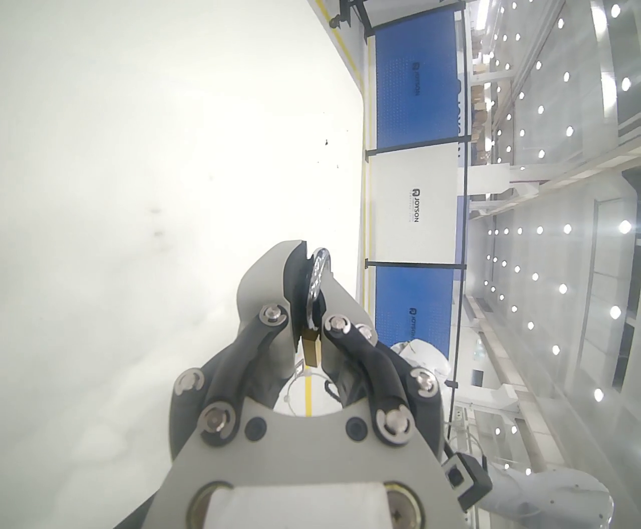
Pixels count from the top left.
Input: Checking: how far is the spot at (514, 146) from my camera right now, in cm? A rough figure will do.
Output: That's 597 cm.
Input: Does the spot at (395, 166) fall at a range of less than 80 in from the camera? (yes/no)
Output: No.
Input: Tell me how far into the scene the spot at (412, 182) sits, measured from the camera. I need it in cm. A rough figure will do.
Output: Around 274 cm.
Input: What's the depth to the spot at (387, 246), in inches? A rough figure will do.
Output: Somewhere near 118 in.
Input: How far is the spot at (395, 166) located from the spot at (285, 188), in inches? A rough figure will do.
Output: Somewhere around 113 in.
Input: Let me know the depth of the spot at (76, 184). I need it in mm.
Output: 135 mm.
